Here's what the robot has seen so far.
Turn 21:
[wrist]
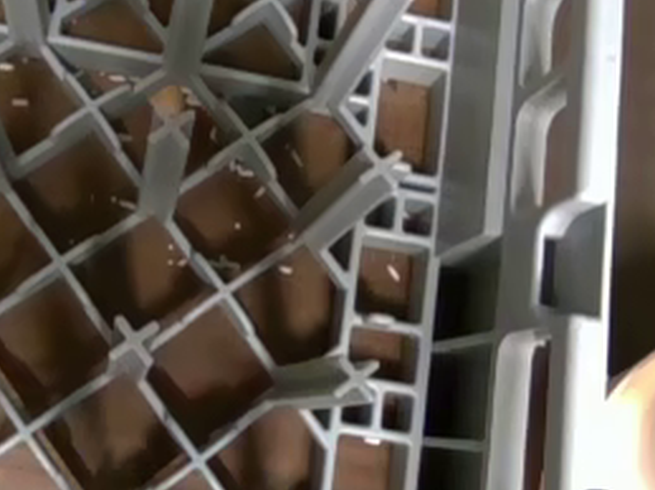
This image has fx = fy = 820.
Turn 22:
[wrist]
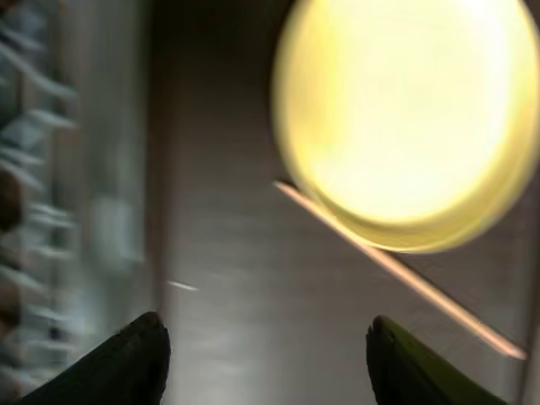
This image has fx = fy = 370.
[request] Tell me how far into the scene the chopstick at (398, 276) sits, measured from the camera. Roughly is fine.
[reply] 26 centimetres.
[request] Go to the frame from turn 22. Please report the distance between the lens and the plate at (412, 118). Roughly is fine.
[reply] 24 centimetres.
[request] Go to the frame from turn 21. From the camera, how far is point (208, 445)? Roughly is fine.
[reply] 26 centimetres.
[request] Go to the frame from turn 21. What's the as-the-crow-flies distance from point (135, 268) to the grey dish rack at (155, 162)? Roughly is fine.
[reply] 6 centimetres.
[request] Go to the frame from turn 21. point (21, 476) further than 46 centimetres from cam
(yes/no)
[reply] No.
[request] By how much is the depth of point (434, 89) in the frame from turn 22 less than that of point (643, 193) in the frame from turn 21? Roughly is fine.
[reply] 9 centimetres.
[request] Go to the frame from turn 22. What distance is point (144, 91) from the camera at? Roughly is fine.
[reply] 20 centimetres.
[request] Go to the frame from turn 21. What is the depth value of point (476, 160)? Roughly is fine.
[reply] 28 centimetres.
